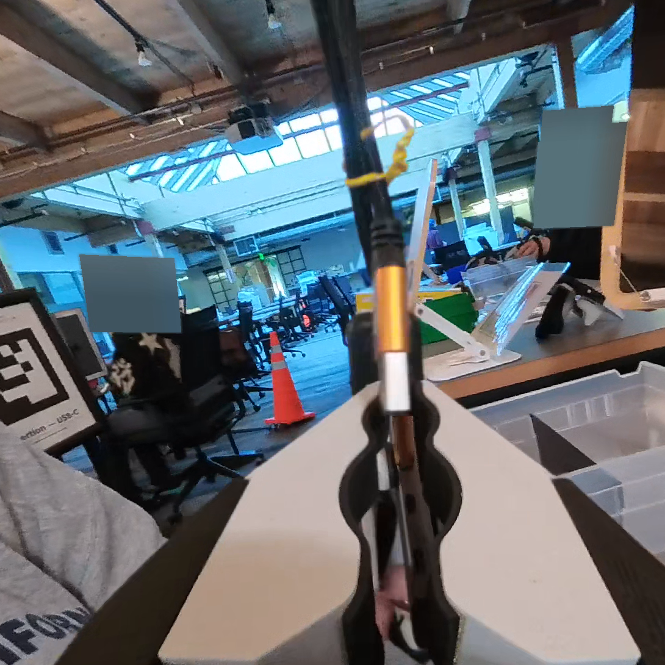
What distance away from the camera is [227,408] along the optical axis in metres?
2.961

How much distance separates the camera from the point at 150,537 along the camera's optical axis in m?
0.399

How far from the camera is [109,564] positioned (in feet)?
1.166

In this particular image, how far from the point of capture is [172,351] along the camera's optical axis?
2775mm

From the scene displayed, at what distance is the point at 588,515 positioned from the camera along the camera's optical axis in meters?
0.076

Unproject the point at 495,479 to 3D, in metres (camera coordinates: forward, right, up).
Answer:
(0.088, 0.032, -0.029)

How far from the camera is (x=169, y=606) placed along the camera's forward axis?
6.9 cm

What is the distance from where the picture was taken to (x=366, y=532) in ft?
0.683

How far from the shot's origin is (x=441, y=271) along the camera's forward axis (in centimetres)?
487.5

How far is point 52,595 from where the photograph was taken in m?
0.299
